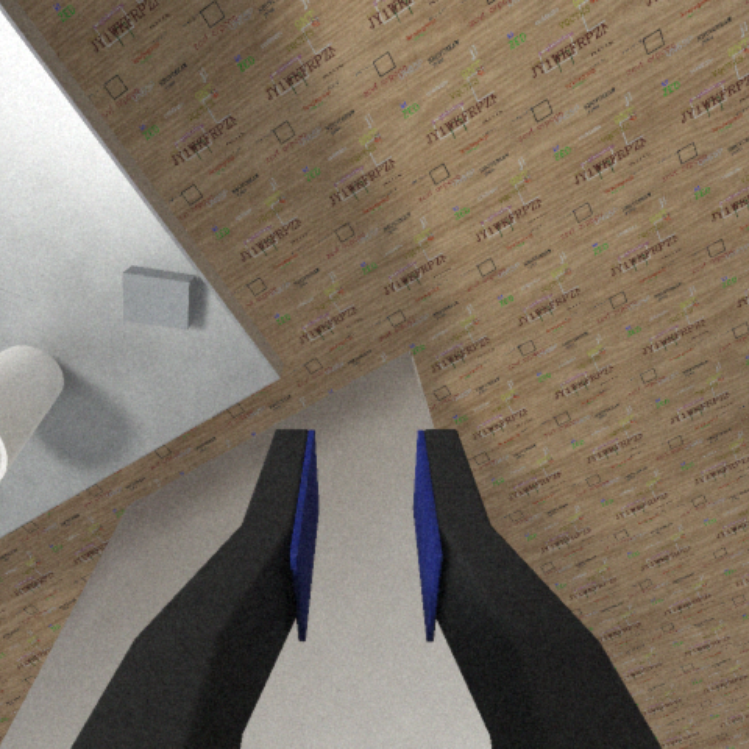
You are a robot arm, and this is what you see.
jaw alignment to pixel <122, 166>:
15 centimeters to the left, 2 centimeters up
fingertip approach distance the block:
23 centimeters
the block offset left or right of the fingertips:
13 centimeters to the left
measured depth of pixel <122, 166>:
34 centimeters
